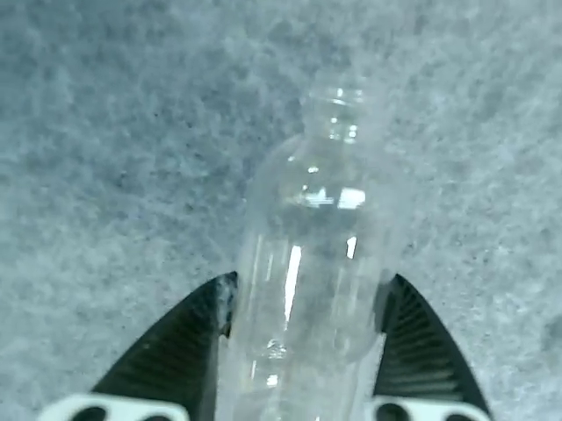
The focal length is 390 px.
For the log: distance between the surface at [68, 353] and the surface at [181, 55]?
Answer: 0.118 metres
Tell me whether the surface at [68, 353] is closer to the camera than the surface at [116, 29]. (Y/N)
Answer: N
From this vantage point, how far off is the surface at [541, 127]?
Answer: 0.115 metres
